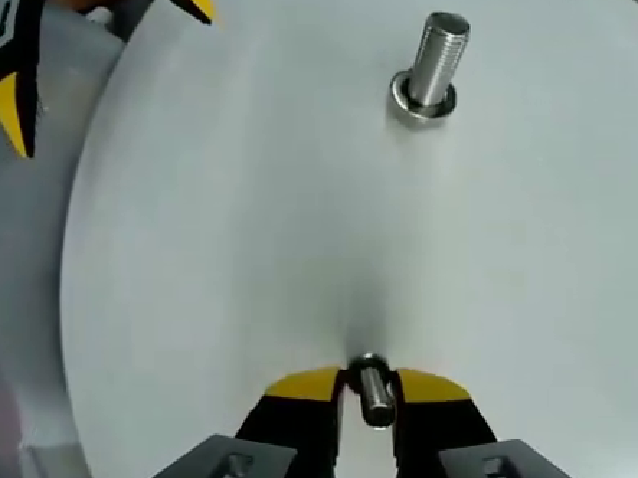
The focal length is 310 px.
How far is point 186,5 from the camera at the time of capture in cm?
11.4

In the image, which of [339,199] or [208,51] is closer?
[339,199]

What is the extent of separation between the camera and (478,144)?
0.147 metres

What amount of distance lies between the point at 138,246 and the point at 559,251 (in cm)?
23.8

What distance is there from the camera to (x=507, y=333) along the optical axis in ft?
0.415

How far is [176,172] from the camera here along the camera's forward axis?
0.162 m

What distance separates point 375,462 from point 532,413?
0.089 metres

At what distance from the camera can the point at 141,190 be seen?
16.3 cm

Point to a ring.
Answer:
(421, 102)

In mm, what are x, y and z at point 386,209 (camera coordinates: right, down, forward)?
(33, -14, 145)

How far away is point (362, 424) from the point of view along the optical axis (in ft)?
0.413

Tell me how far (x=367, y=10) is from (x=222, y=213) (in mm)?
175

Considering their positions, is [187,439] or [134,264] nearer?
[187,439]

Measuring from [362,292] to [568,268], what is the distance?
0.389 feet

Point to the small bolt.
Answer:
(373, 393)

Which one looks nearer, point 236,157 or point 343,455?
point 343,455

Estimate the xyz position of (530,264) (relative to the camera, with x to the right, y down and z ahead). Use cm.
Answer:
(11.0, 1.3, 13.2)

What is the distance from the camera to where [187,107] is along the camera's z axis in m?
0.171

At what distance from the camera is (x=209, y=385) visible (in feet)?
0.448
